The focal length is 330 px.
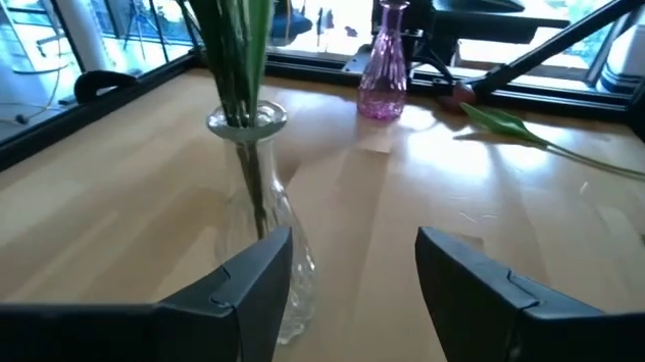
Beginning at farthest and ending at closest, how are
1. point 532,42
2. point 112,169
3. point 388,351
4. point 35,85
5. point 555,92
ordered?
point 35,85 → point 532,42 → point 555,92 → point 112,169 → point 388,351

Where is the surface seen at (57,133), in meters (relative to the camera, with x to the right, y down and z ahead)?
(-0.318, -0.058, 0.396)

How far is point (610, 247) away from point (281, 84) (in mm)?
488

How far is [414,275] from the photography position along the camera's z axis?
0.841 feet

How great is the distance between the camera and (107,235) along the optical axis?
28.0cm

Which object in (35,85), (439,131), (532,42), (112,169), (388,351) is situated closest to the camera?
(388,351)

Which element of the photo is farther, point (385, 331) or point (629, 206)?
point (629, 206)

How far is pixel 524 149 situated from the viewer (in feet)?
1.374

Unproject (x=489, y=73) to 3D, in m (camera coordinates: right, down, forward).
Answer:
(0.256, -0.165, 0.504)

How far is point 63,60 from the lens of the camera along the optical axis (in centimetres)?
305.5

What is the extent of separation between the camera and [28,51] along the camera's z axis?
10.306 feet

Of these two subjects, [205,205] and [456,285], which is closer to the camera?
[456,285]

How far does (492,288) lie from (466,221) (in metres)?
0.268

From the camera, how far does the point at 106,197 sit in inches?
12.55

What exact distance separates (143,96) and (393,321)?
48.9 centimetres

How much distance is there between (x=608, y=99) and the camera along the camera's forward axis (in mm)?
509

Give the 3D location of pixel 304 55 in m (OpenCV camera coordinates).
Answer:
(-0.034, -0.242, 0.641)

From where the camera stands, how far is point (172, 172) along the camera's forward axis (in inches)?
13.98

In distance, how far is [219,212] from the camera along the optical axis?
309 millimetres

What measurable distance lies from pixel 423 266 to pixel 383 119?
0.398m

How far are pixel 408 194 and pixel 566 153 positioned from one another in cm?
24.1

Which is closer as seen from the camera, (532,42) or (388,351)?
(388,351)

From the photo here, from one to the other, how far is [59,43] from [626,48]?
4.970 metres
